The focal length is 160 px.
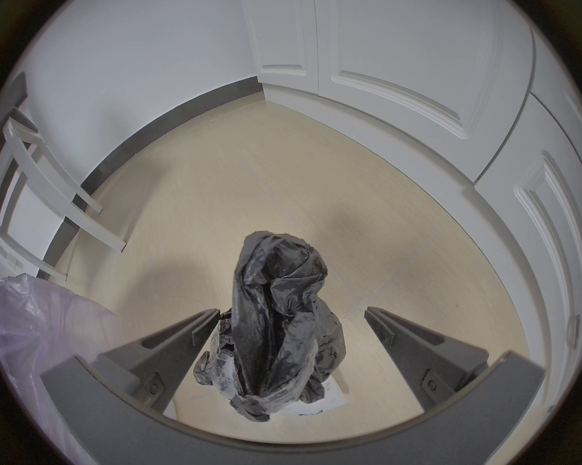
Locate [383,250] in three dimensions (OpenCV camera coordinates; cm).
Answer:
(13.6, 2.6, 21.1)

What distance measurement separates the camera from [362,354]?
0.148m

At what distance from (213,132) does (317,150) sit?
39.3 cm

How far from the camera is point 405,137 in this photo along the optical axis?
0.225 meters

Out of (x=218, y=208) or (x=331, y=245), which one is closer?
(x=331, y=245)

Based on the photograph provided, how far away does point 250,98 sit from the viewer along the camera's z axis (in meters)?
0.644

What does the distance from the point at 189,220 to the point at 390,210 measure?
370 millimetres

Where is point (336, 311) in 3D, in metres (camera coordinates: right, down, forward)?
(0.057, 0.098, 0.180)

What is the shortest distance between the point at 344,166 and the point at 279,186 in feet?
0.466

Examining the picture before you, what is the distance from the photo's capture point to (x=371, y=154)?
12.54 inches

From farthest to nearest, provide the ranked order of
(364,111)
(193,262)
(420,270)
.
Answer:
1. (364,111)
2. (193,262)
3. (420,270)

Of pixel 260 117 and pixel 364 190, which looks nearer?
pixel 364 190

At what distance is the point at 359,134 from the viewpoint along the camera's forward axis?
31.9 cm

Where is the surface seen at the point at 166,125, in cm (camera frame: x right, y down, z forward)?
(-61.8, -53.5, 55.6)

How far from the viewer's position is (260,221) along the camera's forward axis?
0.255 metres

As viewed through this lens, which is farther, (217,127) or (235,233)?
(217,127)

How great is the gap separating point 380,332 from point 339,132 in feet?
1.490

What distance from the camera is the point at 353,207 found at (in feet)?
0.828

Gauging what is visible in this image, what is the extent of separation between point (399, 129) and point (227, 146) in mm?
415

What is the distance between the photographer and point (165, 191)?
333 mm

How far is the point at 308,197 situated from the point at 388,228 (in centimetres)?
14.3

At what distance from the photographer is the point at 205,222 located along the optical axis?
26.6 centimetres

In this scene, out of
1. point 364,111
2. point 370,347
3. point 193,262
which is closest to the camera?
point 370,347
